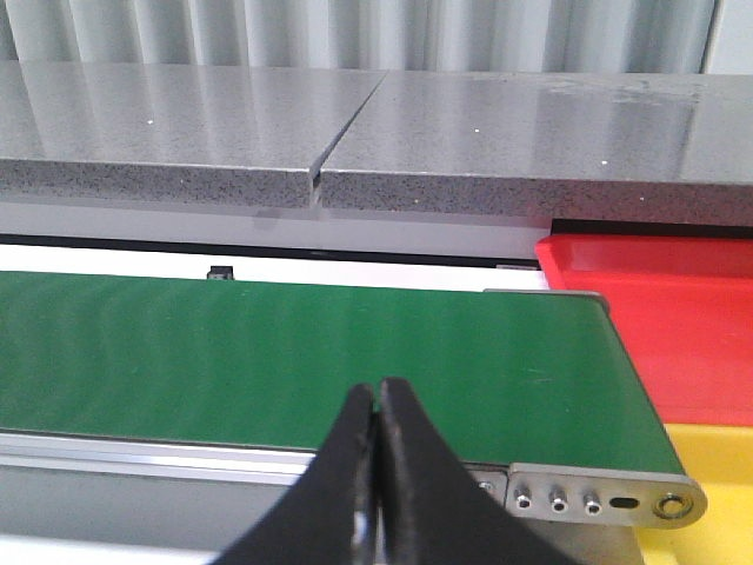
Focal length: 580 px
Query: Where does the yellow tray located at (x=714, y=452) sit laterally compared with the fingertips? Report lengths in centimetres.
Result: 18.5cm to the right.
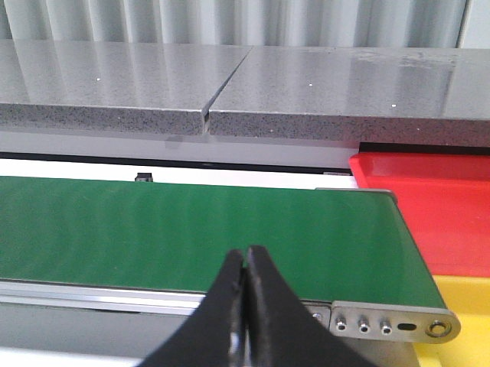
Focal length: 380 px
Query: Where does the yellow tray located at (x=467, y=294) sit laterally compared with the fingertips? Report lengths in centimetres.
Result: 18.7cm to the right.
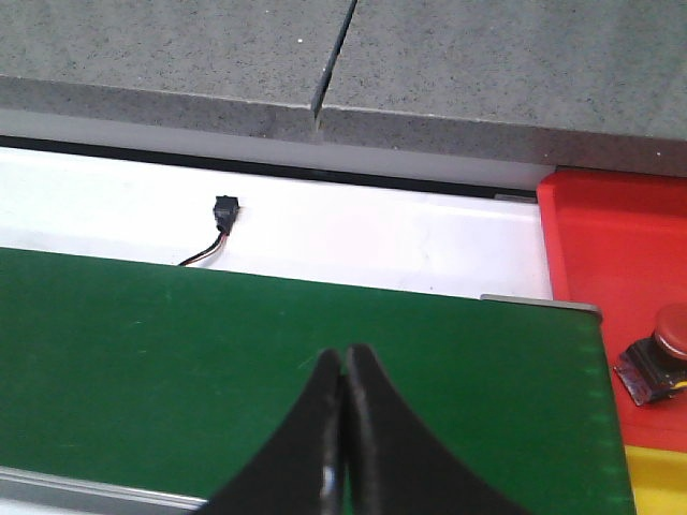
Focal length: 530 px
Query: Where does the red button sit laterally compared with the fingertips? Report lengths in centimetres.
Result: 20.7cm to the right.
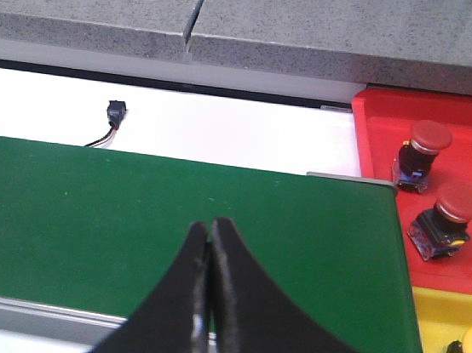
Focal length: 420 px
Query: Where does the yellow tray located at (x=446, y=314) sit laterally compared with the fingertips? Report lengths in centimetres.
Result: 19.5cm to the right.
